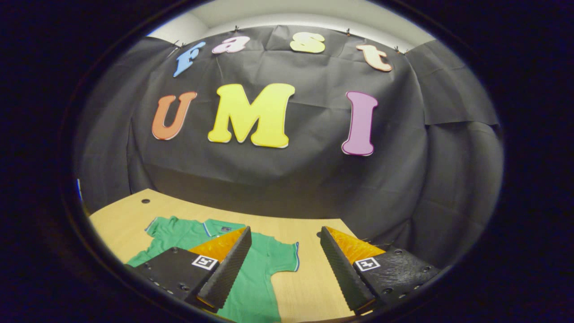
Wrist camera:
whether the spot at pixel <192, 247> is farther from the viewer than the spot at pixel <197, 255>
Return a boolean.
True

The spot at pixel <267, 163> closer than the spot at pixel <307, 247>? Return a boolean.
False

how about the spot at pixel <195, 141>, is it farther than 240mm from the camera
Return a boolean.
True

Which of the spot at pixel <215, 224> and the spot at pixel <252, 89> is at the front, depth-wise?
spot at pixel <215, 224>

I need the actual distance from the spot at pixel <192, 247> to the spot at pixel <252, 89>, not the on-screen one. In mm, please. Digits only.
720

